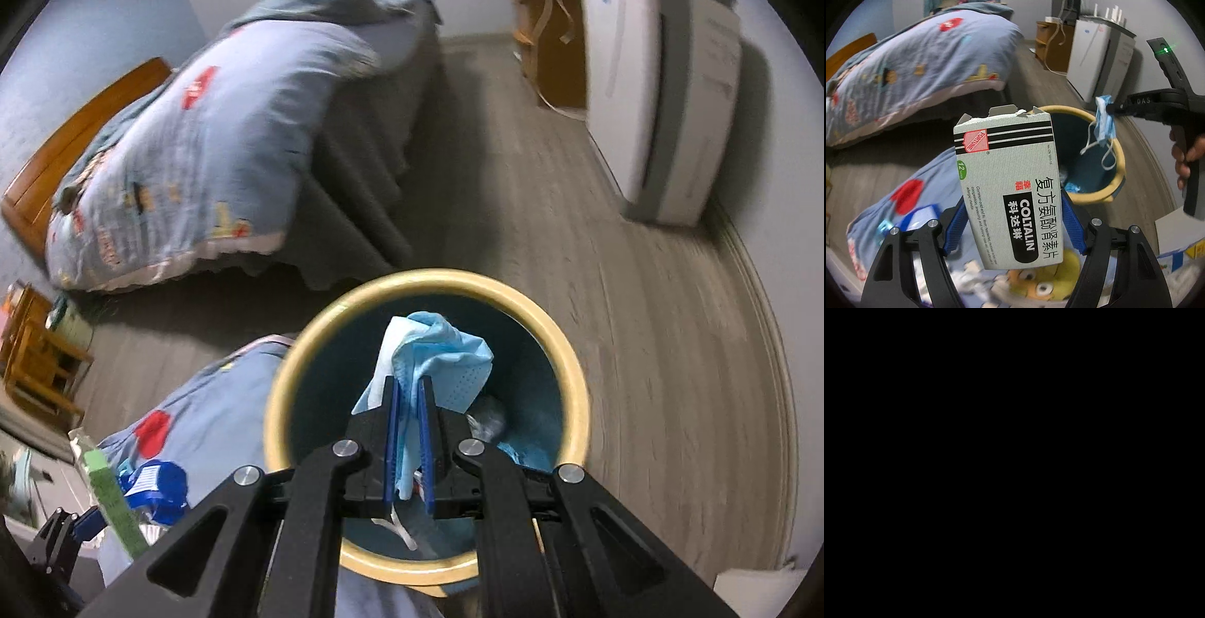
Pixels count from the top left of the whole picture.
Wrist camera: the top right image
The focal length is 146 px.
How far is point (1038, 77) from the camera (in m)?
1.07
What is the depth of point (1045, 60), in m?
1.11
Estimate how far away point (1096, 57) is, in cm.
56.6
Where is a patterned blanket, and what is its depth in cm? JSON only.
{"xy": [925, 182], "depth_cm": 25.0}
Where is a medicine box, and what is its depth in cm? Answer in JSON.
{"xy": [1008, 184], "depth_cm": 9.3}
